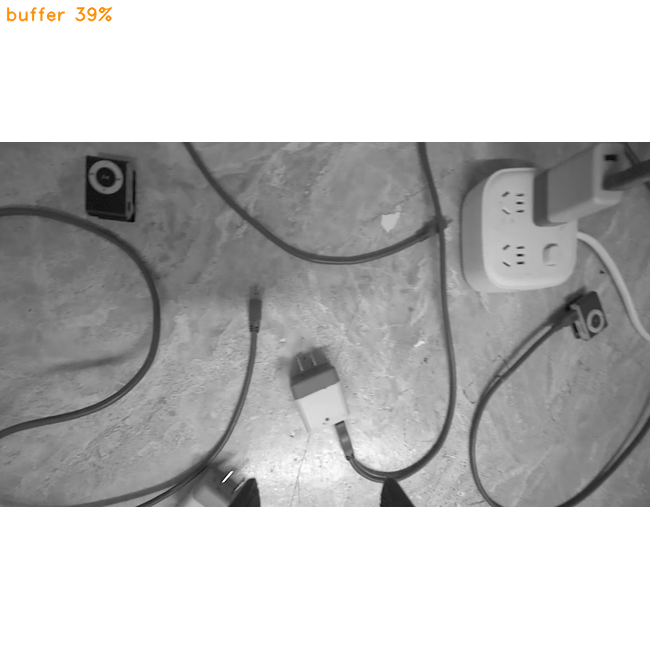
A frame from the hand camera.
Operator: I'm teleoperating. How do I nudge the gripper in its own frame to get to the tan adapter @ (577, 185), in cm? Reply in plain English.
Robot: I can touch the tan adapter @ (577, 185) with my fingertips by moving 19.2 cm right, 10.3 cm up and 15.5 cm forward.
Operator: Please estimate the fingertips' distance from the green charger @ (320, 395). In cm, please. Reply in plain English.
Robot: Measured at the fingertips, my distance to the green charger @ (320, 395) is 11.5 cm.
